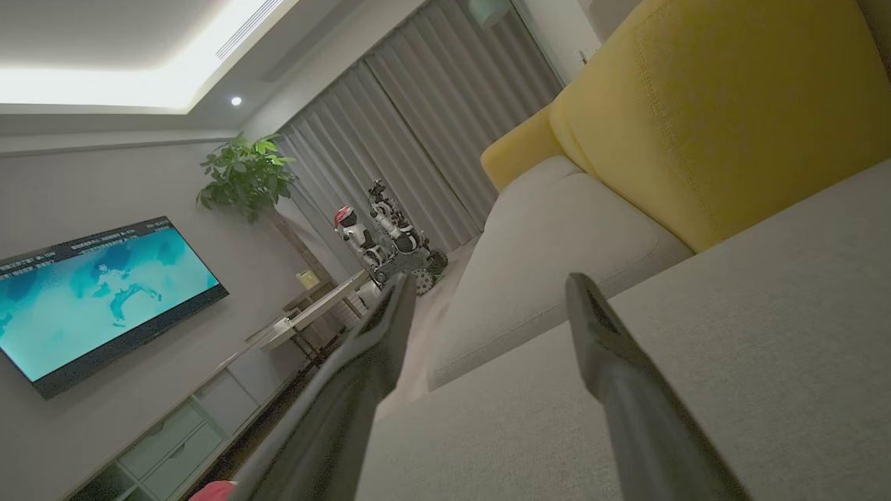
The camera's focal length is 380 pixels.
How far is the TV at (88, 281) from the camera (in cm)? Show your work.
Physical span ≈ 71.6 cm
Edges: (66, 243), (129, 351)
Apparent span = √((129 − 66)² + (351 − 243)²) = 125 px
Distance from the camera = focal length × physical span / apparent span = 380 × 71.6 / 125 = 217.7 cm
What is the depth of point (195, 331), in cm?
250.8
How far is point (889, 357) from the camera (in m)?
0.224
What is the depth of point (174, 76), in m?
2.825
